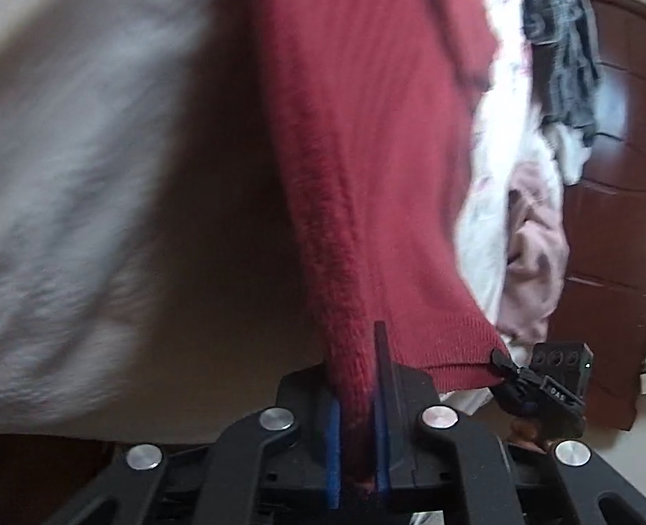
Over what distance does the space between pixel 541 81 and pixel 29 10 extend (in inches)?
43.79

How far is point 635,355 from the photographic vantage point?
45.04 inches

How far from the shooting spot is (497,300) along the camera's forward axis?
2.971ft

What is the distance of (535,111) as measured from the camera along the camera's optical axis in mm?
948

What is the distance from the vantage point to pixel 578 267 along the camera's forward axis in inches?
49.09

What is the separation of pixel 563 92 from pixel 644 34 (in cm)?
98.8

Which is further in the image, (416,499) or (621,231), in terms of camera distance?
(621,231)

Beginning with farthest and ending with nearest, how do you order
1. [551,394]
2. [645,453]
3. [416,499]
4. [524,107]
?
[645,453]
[524,107]
[551,394]
[416,499]

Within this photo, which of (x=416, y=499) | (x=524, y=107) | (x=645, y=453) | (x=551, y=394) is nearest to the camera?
(x=416, y=499)

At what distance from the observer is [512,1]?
2.125 feet

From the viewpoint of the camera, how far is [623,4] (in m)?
1.309

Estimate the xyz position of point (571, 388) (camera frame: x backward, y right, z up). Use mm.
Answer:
(-427, 282, -152)

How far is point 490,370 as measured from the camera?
42.5 centimetres

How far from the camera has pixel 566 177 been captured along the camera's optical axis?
1.119 metres

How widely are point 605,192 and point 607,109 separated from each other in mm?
344

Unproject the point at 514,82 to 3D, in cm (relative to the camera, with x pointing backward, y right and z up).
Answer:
(-72.4, 36.6, 34.4)

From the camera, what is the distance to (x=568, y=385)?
42.8 cm

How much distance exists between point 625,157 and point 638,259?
1.254ft

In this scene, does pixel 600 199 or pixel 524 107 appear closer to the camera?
pixel 524 107

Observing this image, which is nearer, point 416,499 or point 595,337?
point 416,499

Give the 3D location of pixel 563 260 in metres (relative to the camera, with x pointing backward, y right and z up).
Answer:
(-0.999, 0.617, -0.006)

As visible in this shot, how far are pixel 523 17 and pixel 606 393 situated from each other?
1.166m

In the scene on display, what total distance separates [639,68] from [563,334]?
3.734 ft
